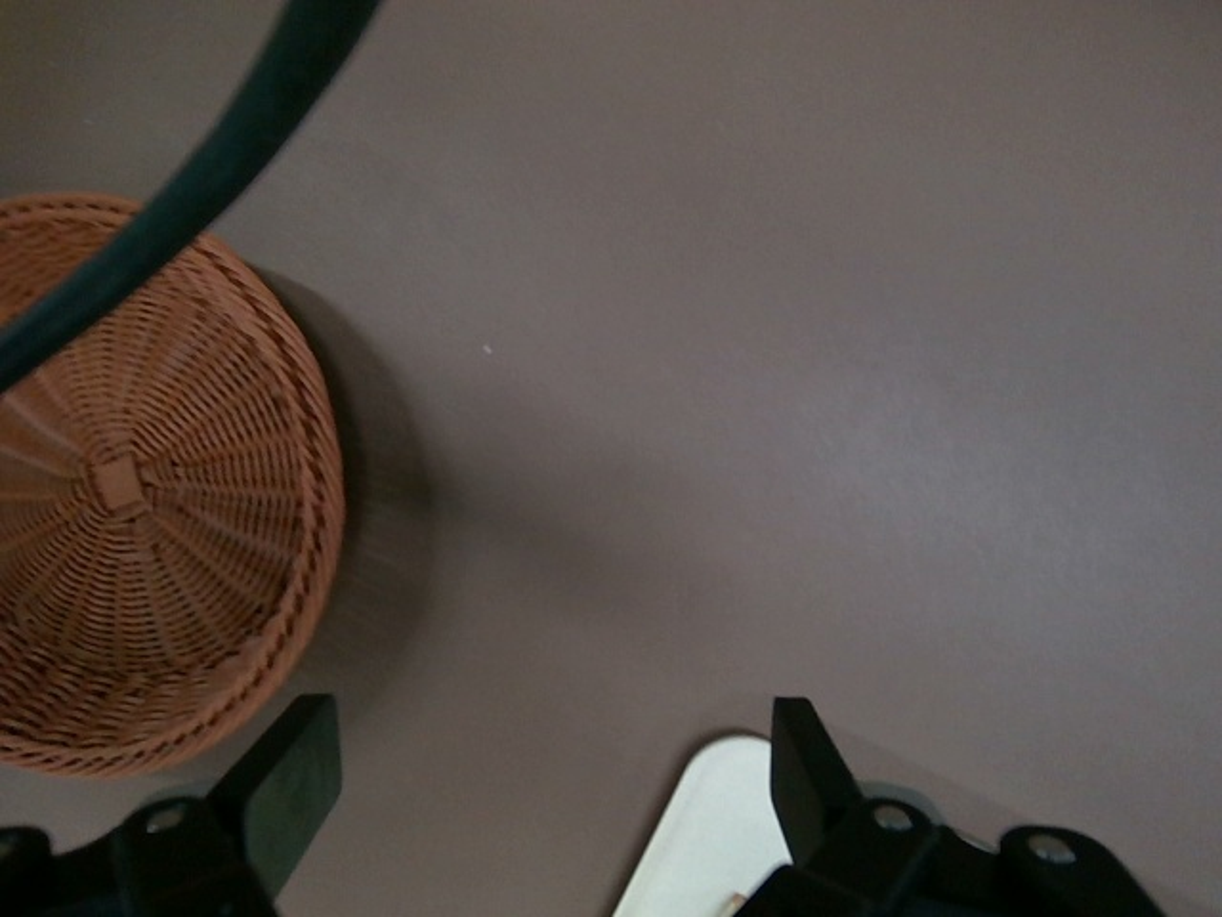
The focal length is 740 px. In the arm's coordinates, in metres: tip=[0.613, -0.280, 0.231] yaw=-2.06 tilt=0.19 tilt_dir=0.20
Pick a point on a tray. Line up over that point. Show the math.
Tray: at (716, 839)
Where the gripper would land: (644, 560)
Error right in the image ≈ 0.036 m
Error up in the image ≈ -0.147 m
Image right, in the arm's axes = (cos(yaw), sin(yaw)) = (cos(-2.06), sin(-2.06)) = (-0.470, -0.883)
Image up, in the arm's axes = (-sin(yaw), cos(yaw)) = (0.883, -0.470)
Move = error right · image right + error up · image up = 0.036 · (-0.470, -0.883) + (-0.147) · (0.883, -0.470) = (-0.147, 0.037) m
New position = tip + move = (0.613, -0.280) + (-0.147, 0.037) = (0.466, -0.243) m
Length of the move = √((-0.147)² + 0.037²) = 0.152 m
Lined up to begin with (within 0.02 m)? 0.152 ≥ 0.02, so no
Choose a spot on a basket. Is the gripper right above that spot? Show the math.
Basket: at (144, 497)
Where the gripper would land: (644, 560)
Error right in the image ≈ -0.272 m
Error up in the image ≈ 0.034 m
Image right, in the arm's axes = (cos(yaw), sin(yaw)) = (cos(-2.06), sin(-2.06)) = (-0.470, -0.883)
Image up, in the arm's axes = (-sin(yaw), cos(yaw)) = (0.883, -0.470)
Move = error right · image right + error up · image up = -0.272 · (-0.470, -0.883) + 0.034 · (0.883, -0.470) = (0.158, 0.224) m
New position = tip + move = (0.613, -0.280) + (0.158, 0.224) = (0.771, -0.056) m
Length of the move = √(0.158² + 0.224²) = 0.274 m
Lined up (within 0.02 m)? 0.274 ≥ 0.02, so no
